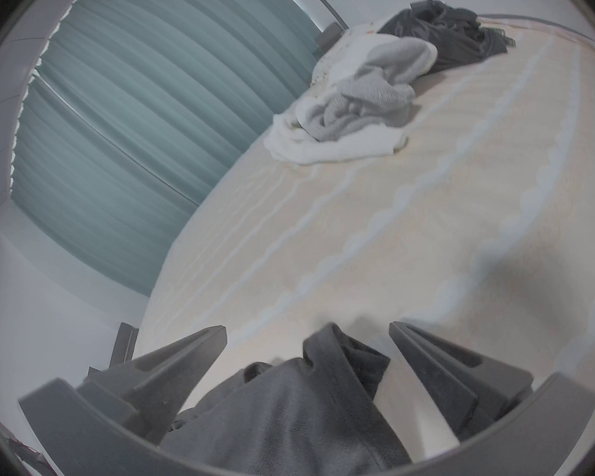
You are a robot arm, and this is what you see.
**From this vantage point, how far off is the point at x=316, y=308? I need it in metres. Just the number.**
0.140

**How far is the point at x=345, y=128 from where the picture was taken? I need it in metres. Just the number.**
0.203

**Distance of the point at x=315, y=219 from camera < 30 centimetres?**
yes

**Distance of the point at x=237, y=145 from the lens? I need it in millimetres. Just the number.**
1291

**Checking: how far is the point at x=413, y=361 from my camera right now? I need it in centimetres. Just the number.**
6.3

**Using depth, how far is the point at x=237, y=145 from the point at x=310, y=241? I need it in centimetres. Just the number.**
140.8

